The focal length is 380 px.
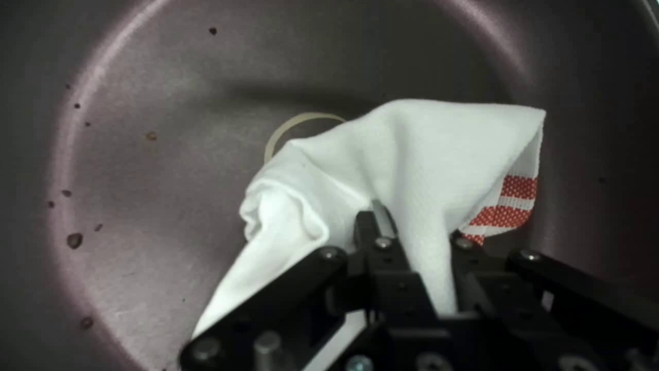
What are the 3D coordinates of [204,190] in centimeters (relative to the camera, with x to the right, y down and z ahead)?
(-5.9, 0.2, 17.6)

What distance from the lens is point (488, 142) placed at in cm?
14.6

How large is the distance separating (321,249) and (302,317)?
0.03 meters

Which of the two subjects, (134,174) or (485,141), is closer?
(485,141)

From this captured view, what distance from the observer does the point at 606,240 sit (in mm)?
186

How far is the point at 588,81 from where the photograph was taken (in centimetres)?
18.9

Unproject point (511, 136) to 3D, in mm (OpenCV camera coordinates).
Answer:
(71, -20, 148)

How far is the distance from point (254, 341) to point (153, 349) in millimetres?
104

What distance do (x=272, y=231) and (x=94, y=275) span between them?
0.08 m

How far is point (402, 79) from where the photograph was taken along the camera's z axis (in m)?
0.20

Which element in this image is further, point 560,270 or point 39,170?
point 39,170

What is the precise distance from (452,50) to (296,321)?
0.17 meters

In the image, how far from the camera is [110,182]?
0.17 meters

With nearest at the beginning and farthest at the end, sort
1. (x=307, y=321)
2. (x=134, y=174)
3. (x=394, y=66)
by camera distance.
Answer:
(x=307, y=321), (x=134, y=174), (x=394, y=66)

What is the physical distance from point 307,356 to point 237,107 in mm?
122

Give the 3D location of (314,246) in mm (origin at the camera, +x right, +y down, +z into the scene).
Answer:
(-6, 23, 147)

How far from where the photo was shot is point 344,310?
0.12 m

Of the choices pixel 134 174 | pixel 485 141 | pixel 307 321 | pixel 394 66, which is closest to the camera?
pixel 307 321

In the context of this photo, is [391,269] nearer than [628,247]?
Yes

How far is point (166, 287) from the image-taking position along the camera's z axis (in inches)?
6.61

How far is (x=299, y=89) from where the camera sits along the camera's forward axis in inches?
7.47

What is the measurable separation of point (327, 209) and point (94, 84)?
0.12 m

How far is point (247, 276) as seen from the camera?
15.0cm
